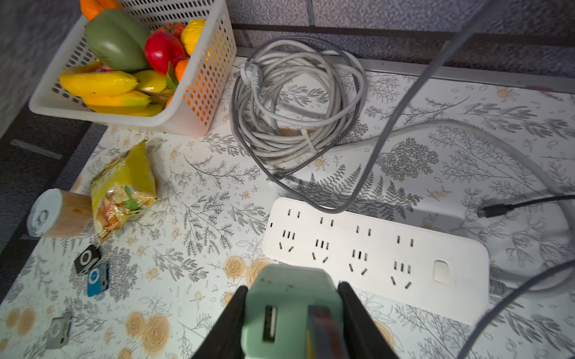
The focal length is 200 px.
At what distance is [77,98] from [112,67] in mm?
127

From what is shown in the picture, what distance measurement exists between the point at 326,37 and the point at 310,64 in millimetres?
66

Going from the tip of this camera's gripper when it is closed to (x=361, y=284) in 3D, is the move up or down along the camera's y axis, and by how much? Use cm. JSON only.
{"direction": "down", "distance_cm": 5.1}

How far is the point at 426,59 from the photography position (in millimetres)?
317

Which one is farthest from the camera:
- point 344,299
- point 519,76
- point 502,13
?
point 519,76

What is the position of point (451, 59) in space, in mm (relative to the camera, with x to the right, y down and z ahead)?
(241, -170, 301)

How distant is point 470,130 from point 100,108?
574mm

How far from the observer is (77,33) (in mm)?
400

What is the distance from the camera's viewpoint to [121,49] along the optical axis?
1.110ft

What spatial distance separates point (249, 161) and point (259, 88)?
0.361 ft

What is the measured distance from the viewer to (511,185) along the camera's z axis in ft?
0.742

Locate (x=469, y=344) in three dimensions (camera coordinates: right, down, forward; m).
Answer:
(0.176, 0.150, 0.197)

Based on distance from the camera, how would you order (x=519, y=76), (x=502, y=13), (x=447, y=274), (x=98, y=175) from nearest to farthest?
(x=447, y=274) < (x=502, y=13) < (x=519, y=76) < (x=98, y=175)

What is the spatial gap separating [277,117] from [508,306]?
1.040ft

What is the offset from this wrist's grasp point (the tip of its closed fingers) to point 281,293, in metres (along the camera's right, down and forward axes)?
(-0.004, -0.011, -0.019)

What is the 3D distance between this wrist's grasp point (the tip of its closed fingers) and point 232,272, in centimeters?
21.4

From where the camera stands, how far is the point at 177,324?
0.280 m

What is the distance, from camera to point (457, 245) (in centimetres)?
19.9

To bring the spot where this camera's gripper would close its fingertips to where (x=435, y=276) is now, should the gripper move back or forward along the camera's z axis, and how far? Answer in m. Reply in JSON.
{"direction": "forward", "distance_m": 0.101}

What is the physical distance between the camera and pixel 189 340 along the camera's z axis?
0.883 feet

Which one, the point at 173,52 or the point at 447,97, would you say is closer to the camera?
the point at 447,97

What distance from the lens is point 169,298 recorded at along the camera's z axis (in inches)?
11.58

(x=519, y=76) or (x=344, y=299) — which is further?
(x=519, y=76)

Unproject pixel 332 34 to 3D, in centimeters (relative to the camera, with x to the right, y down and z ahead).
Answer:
(7.2, -23.3, 34.2)

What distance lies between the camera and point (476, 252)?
19.3 centimetres

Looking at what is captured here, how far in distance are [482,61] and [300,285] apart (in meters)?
0.394

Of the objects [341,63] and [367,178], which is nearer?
[367,178]
